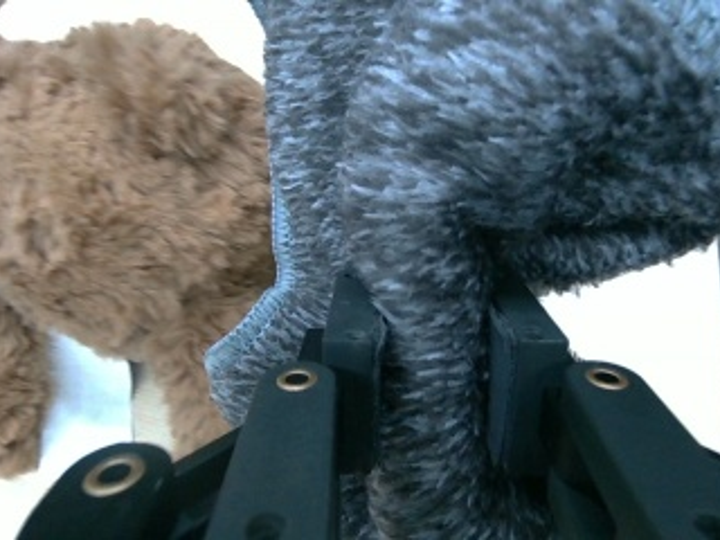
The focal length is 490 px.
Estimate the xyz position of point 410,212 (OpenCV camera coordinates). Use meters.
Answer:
(0.008, -0.009, 0.078)

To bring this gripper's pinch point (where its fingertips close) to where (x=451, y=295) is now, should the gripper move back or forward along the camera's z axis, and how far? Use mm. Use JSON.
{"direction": "back", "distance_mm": 31}

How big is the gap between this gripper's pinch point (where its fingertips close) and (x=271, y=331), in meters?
0.04

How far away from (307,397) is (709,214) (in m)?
0.07

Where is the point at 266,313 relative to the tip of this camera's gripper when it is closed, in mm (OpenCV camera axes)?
(-35, 4, 3)

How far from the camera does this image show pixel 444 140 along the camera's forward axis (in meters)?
0.07

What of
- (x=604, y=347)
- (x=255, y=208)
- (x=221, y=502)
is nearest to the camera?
(x=221, y=502)

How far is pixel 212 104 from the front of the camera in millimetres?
157

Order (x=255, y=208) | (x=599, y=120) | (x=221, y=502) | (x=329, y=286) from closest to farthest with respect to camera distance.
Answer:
1. (x=221, y=502)
2. (x=599, y=120)
3. (x=329, y=286)
4. (x=255, y=208)

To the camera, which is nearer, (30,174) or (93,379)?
(30,174)

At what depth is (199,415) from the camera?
0.556 feet

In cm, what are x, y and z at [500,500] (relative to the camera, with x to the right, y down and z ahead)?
(2.6, 4.2, 8.7)

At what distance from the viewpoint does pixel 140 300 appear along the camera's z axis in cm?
16.8

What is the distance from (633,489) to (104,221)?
15.8cm

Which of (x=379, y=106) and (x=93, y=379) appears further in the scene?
(x=93, y=379)

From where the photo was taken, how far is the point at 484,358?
8.5cm

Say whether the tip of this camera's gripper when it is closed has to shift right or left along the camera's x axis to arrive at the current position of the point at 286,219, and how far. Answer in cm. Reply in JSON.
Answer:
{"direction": "left", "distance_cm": 2.9}

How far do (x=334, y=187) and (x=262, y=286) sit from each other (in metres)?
0.09

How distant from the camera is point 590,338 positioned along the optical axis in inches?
8.59

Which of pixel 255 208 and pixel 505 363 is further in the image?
pixel 255 208

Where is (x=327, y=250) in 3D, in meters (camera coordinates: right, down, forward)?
(-0.007, -0.004, 0.100)

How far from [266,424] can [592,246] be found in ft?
0.22

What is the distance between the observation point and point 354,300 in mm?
86

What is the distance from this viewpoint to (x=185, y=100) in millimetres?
157

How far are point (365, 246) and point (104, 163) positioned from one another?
115 millimetres

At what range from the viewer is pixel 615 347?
215 mm

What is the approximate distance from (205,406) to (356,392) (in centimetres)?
11.0
